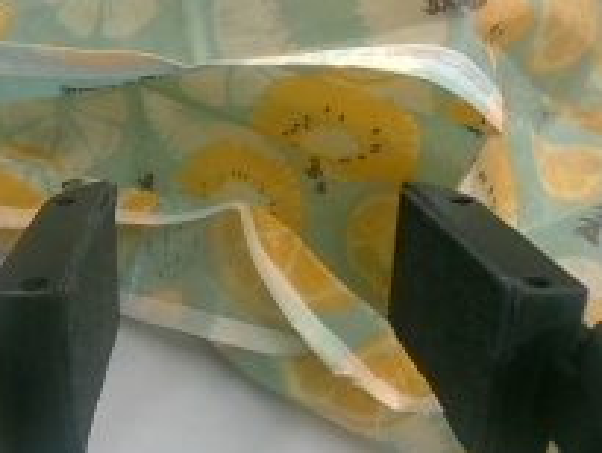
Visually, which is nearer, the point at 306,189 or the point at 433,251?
the point at 433,251

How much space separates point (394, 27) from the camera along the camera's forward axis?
147 millimetres

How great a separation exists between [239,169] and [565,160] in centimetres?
9.2

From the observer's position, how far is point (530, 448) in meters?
0.090

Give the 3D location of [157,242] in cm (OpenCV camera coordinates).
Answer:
(-4.2, 0.5, 18.1)

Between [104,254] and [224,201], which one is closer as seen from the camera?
[104,254]

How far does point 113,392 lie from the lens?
179 mm

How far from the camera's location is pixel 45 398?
7.6 centimetres

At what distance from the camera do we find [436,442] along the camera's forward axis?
185 mm

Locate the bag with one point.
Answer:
(254, 122)

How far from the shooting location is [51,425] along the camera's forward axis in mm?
77

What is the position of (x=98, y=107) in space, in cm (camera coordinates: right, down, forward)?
(-5.9, -3.5, 18.1)

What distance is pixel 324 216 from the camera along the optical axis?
0.616 feet

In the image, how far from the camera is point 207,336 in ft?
0.598

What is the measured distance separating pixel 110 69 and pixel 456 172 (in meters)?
0.084

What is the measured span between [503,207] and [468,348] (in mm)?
84
